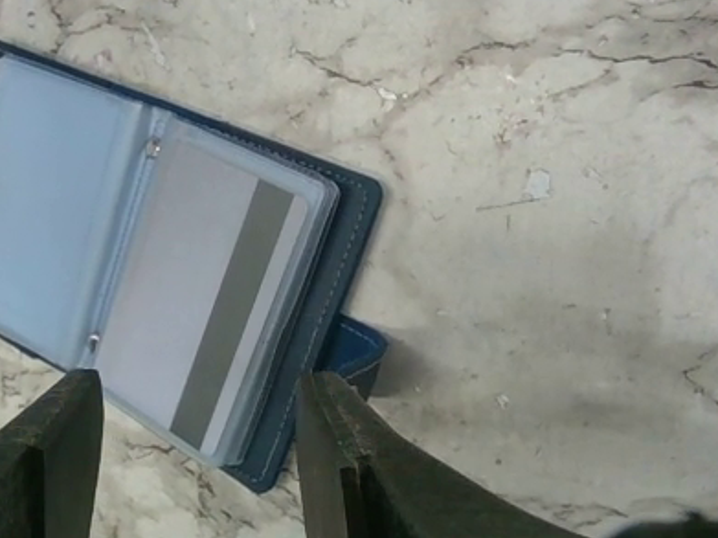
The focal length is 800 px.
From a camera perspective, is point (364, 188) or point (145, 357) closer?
point (364, 188)

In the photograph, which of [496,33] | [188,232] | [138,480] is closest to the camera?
[496,33]

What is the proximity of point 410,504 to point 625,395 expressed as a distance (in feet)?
0.47

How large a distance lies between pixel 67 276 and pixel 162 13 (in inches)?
3.66

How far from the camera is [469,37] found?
0.724 ft

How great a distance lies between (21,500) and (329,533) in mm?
44

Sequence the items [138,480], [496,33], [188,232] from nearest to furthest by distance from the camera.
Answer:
[496,33], [188,232], [138,480]

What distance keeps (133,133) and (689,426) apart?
0.18m

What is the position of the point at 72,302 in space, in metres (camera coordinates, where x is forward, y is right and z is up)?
(0.262, -0.098, -0.011)

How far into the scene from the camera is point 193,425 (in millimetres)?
243

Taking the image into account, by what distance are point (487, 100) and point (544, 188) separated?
0.03 m

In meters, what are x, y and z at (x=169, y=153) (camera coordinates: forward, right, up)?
(0.244, -0.059, 0.036)

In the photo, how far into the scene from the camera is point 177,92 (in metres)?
0.25

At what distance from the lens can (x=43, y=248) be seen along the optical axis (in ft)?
0.86

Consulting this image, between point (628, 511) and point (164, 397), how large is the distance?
0.14 metres

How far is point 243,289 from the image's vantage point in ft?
0.77

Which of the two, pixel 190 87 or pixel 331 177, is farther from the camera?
pixel 190 87

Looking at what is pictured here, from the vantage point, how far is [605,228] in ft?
0.69

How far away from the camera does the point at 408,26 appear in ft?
0.74

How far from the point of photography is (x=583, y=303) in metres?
0.21

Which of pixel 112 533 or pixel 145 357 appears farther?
pixel 112 533

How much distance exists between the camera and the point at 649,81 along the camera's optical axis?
206 mm

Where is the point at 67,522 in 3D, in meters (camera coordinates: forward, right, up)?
(0.109, -0.042, -0.037)
